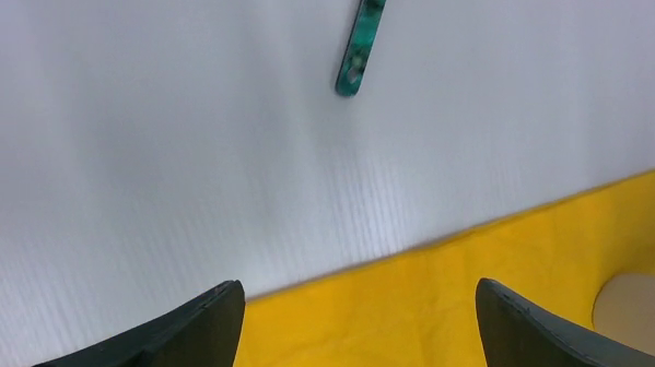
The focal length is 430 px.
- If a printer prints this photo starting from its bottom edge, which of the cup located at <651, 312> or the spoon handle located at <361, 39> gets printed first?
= the cup
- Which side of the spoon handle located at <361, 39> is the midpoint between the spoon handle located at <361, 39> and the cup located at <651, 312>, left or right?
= right
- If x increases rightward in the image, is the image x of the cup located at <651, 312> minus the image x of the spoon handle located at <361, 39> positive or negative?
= positive
